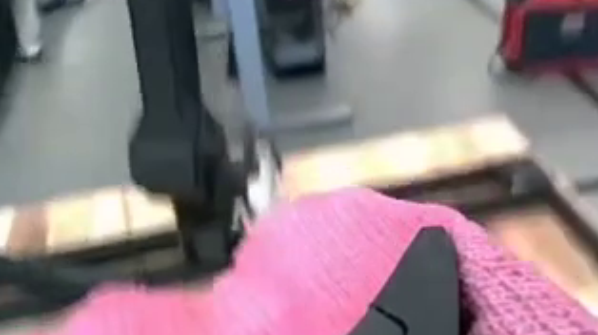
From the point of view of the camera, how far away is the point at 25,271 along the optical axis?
23.54 inches

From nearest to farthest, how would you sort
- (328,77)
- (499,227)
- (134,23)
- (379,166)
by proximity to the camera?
(134,23), (499,227), (379,166), (328,77)

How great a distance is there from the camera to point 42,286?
0.604 m

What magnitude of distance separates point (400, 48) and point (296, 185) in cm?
225.8

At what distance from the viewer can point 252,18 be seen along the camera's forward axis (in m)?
2.186

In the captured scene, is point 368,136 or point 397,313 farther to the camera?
point 368,136

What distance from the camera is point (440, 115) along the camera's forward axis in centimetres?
234.7

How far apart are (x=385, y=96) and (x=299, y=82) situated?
0.389 meters

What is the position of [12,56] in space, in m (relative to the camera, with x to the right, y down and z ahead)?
(-0.146, -0.058, 0.345)

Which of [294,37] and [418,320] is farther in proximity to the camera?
[294,37]

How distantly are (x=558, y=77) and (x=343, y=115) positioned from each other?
944mm

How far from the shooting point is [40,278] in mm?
603

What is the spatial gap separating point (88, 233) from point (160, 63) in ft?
0.820

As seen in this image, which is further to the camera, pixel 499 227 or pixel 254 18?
pixel 254 18

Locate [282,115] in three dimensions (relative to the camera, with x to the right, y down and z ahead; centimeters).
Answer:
(-5.4, -20.5, 245.7)

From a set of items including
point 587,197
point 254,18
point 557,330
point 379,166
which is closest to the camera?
point 557,330

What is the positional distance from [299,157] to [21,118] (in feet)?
6.868

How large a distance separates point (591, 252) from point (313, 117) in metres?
1.866

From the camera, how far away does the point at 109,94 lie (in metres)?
2.670

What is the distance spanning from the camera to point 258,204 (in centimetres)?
66.4

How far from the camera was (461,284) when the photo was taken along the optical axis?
0.084m

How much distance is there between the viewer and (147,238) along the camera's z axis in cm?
65.6

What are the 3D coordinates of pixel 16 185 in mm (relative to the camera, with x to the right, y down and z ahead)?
(-917, 59, 2203)
